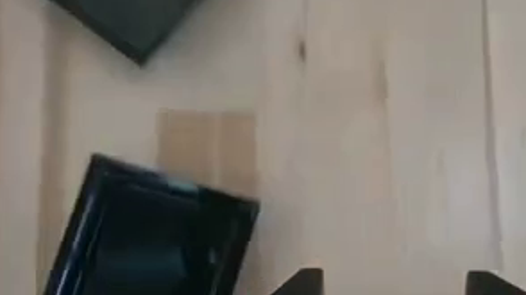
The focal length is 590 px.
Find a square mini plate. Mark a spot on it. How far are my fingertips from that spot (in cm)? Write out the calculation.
Where the fingertips would meet: pixel (396, 294), depth ≈ 10.9 cm
Square mini plate: pixel (158, 233), depth ≈ 21.2 cm
Ahead = object depth - fingertip depth = 21.2 - 10.9 = 10.3 cm
Right of the fingertips ≈ -7.7 cm
Down from the fingertips ≈ -0.4 cm
Straight-line distance = √(ahead² + right² + down²) = √(10.3² + (-7.7)² + (-0.4)²) = 12.9 cm
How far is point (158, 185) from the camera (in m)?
0.212
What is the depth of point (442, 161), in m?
0.234
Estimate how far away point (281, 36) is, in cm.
23.5
